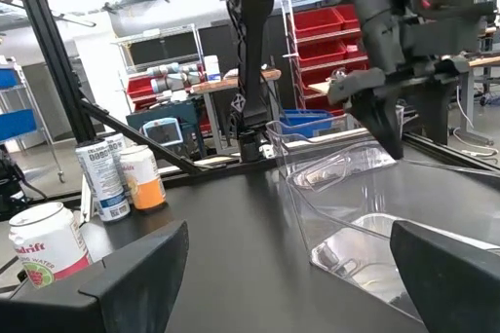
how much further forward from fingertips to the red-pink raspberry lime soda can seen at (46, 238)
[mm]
194 millimeters

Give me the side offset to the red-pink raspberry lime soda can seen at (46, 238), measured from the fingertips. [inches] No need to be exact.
9 inches to the left

